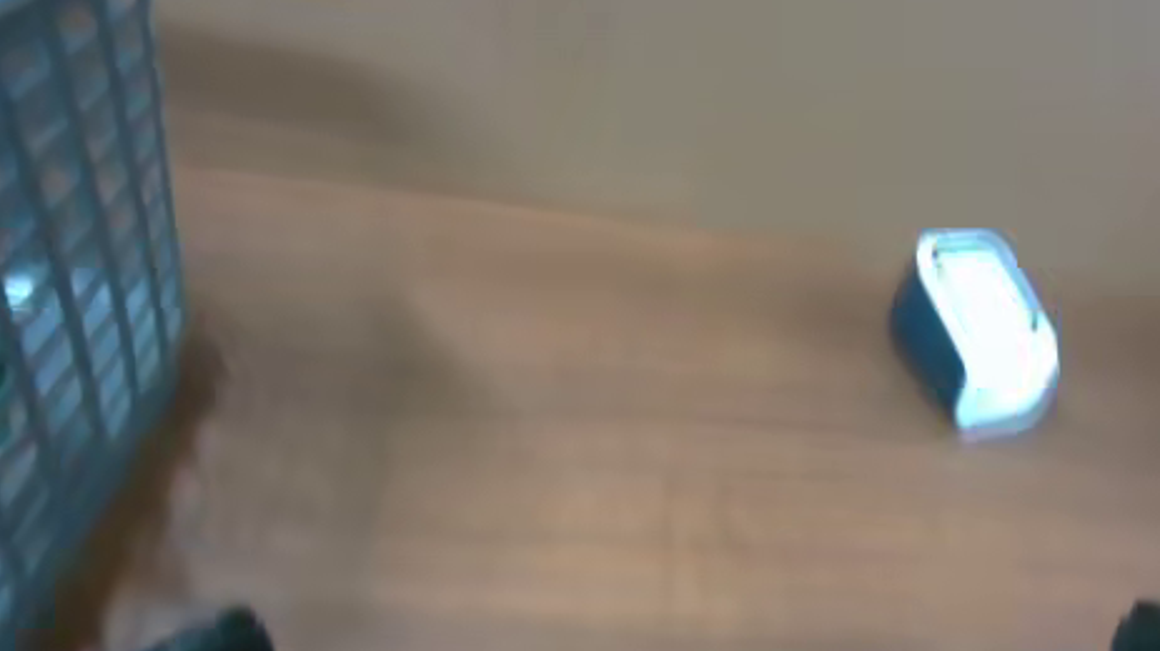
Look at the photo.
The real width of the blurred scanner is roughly 4.2 in.
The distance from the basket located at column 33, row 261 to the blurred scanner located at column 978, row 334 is 20.5 in.
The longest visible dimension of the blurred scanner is 6.7 in.
